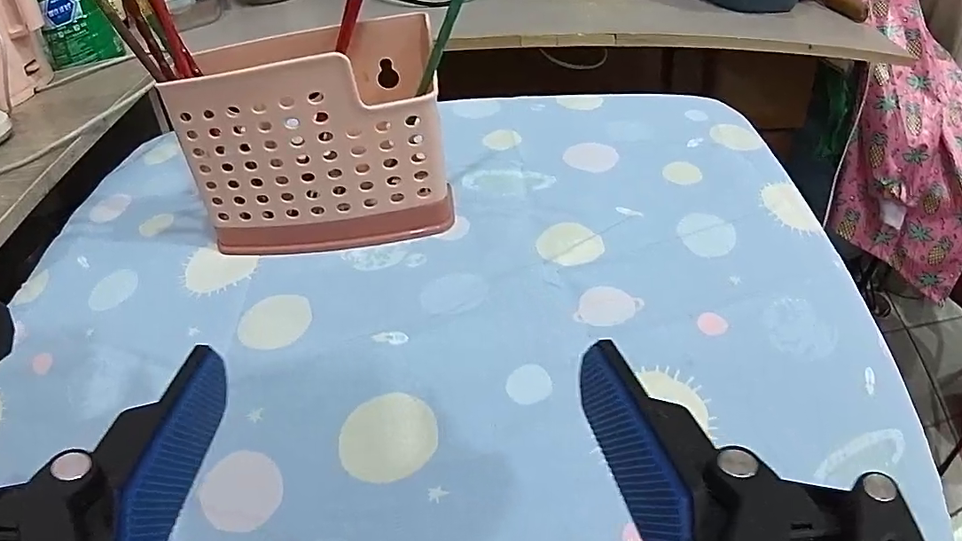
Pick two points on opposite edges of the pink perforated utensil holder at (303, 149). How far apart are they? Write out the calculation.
True size ≈ 15.8 cm
Edge pixels: (289, 34), (326, 249)
Size in pixels = √((326 - 289)² + (249 - 34)²) = 218 px
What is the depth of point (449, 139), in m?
0.50
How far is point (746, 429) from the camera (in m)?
0.23
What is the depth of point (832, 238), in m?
0.75
